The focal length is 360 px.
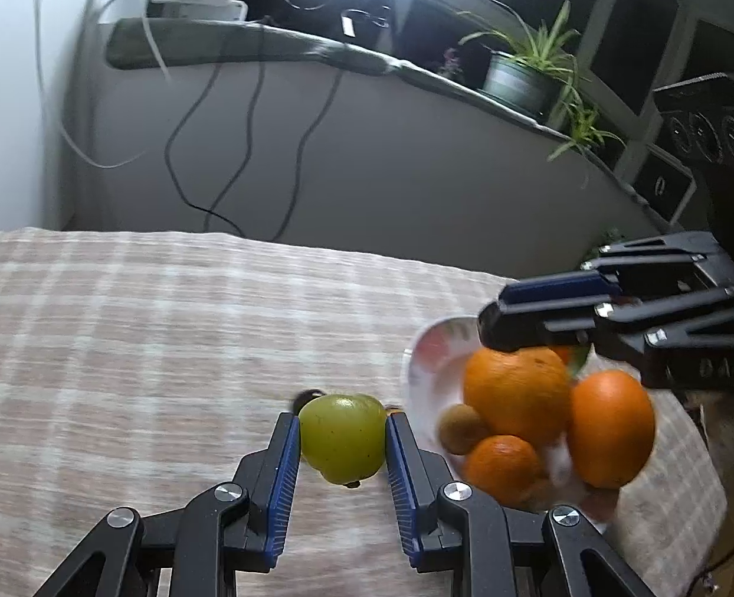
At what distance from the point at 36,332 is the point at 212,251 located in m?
0.15

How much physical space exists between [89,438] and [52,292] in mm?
122

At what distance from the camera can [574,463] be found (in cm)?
17.9

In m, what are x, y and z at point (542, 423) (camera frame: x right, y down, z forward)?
(0.097, 0.066, 0.173)

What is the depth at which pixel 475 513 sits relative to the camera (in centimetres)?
6.7

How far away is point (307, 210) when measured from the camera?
1.965 feet

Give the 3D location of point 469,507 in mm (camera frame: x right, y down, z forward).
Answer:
(24, 46, 69)

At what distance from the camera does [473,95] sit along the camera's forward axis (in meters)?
0.53

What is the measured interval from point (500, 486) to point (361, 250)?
0.56 metres

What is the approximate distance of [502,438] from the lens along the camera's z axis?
0.545 ft

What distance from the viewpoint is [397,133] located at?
1.790ft

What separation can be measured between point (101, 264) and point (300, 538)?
0.23 metres

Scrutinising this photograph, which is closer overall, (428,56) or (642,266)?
(642,266)

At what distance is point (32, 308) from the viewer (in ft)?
0.54

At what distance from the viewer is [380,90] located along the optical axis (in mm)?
490

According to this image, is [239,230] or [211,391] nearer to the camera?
[211,391]

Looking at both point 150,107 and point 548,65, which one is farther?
point 548,65

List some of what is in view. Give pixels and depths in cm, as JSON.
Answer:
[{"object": "desk", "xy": [114, 351], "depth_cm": 17.2}, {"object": "green fruit", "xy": [343, 438], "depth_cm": 10.8}]
